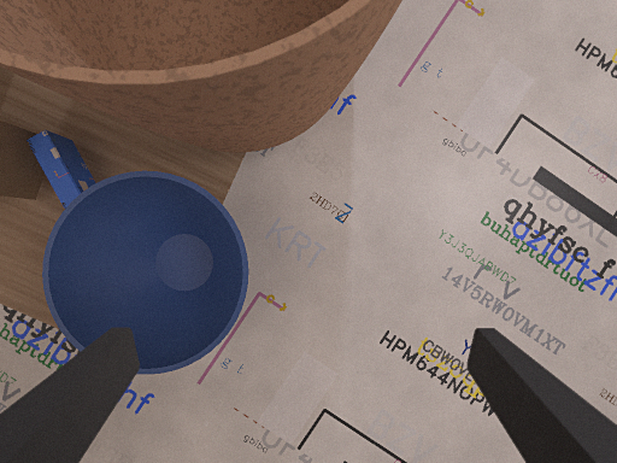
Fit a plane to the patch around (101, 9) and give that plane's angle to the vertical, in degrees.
10°
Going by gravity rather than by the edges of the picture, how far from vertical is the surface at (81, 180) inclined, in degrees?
1°
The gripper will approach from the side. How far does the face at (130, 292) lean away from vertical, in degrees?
36°
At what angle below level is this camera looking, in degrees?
89°
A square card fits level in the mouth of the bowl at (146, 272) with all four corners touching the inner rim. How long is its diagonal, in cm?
10 centimetres
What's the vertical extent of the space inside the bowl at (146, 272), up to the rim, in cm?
5 centimetres
